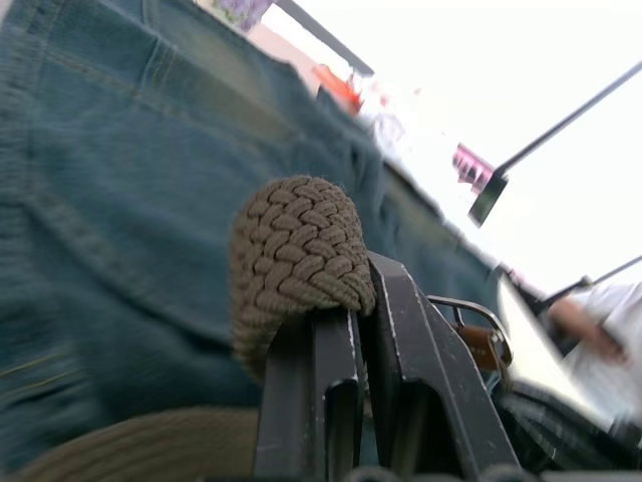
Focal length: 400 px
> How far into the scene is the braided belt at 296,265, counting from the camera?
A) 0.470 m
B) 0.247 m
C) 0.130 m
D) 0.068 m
D)
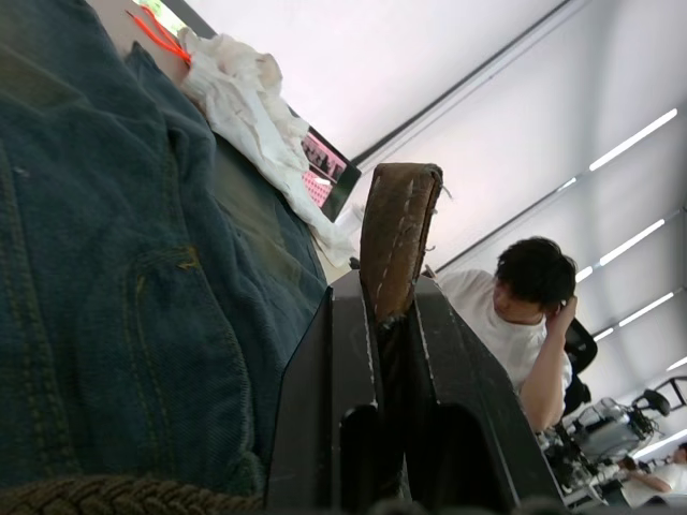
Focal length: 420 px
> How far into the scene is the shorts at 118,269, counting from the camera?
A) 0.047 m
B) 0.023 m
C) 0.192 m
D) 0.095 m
C)
